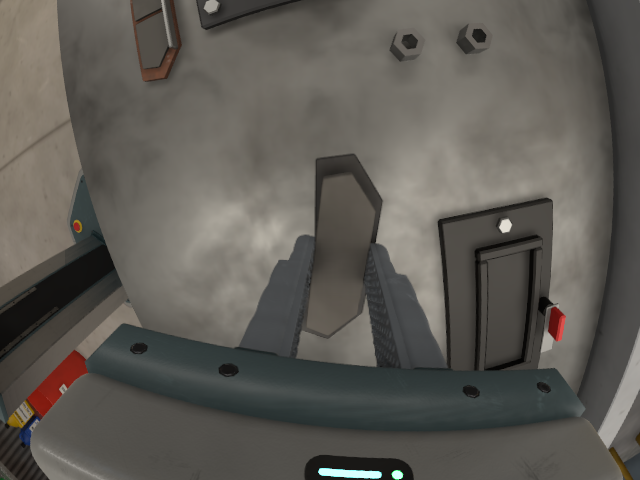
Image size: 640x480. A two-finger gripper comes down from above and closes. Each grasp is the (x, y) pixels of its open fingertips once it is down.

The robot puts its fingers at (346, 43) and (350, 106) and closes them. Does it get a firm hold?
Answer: No

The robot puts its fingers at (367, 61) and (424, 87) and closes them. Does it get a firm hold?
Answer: No

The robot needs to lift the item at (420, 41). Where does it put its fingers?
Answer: [[381, 30], [427, 65]]

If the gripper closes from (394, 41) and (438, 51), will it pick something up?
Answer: No

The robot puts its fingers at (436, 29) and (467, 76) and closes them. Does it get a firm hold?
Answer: No

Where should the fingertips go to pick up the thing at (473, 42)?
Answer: [[454, 18], [486, 63]]

